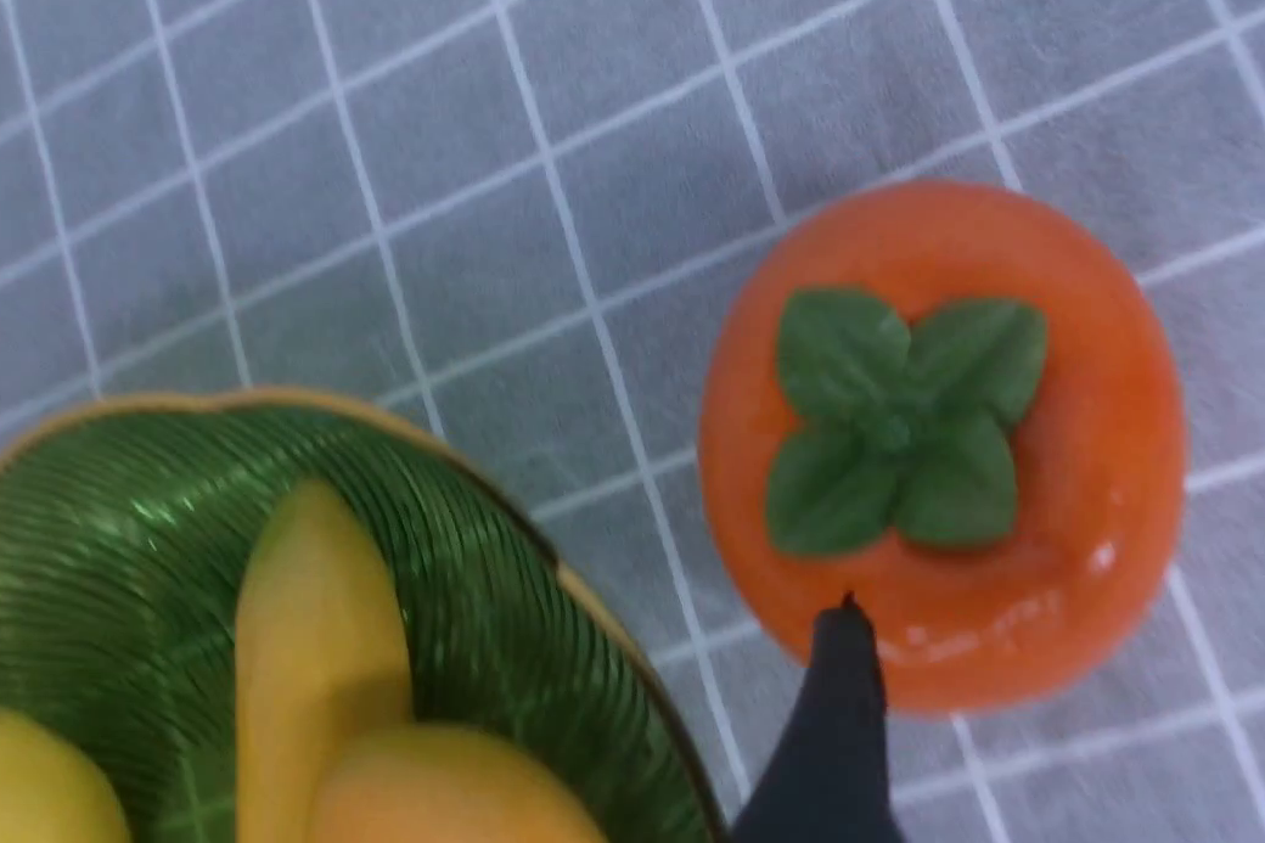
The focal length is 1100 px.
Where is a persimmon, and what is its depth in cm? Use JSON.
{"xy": [1001, 616], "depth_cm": 18.0}
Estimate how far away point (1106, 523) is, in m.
0.178
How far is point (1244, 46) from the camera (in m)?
0.230
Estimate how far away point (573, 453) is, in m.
0.270
